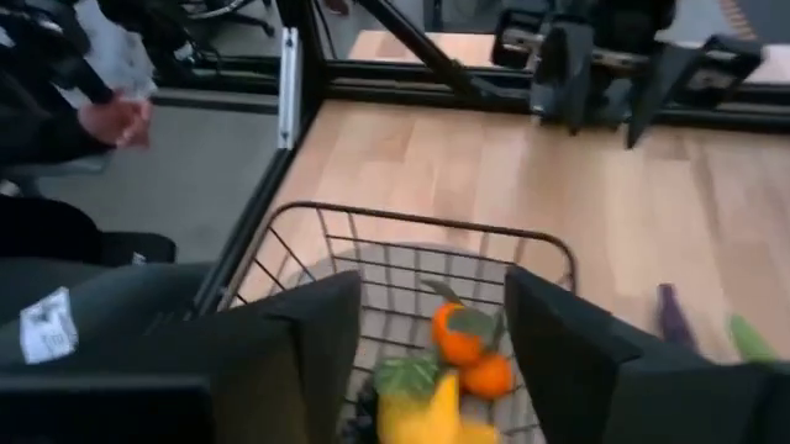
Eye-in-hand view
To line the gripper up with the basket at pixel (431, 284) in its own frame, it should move 3 cm right and 14 cm down.
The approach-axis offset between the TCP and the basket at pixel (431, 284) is 25 cm.
